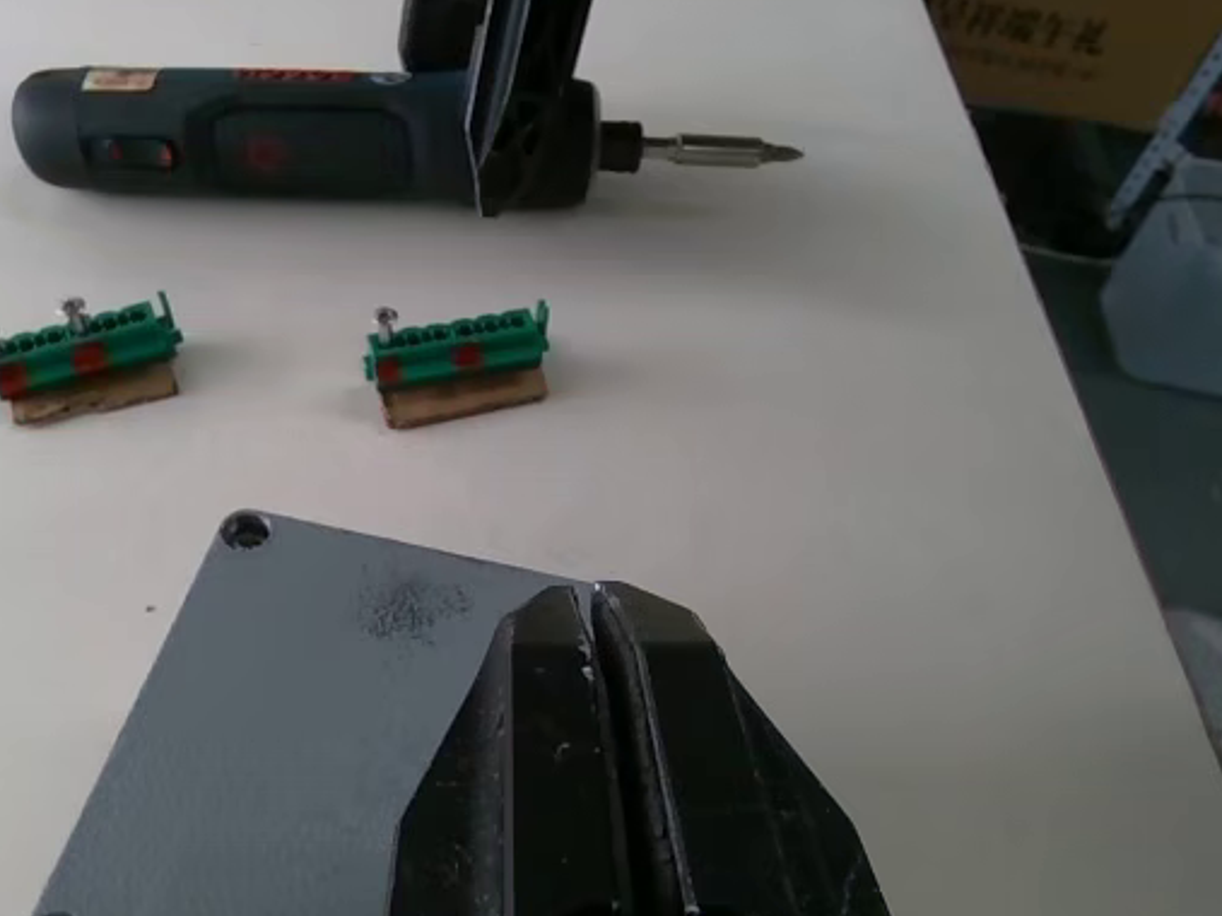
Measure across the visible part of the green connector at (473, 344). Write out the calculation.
True size ≈ 4.6 cm
Edges: (368, 350), (547, 341)
Size in pixels = √((547 − 368)² + (350 − 341)²) = 179 px
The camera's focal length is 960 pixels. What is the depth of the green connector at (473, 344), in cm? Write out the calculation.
Depth = focal length × true size ÷ size in pixels = 960 × 4.6 ÷ 179 = 24.7 cm
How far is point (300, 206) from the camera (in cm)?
29.7
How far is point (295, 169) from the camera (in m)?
0.280
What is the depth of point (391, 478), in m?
0.239
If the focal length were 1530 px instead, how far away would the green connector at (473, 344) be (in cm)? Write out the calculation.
Depth = focal length × true size ÷ size in pixels = 1530 × 4.6 ÷ 179 = 39.3 cm
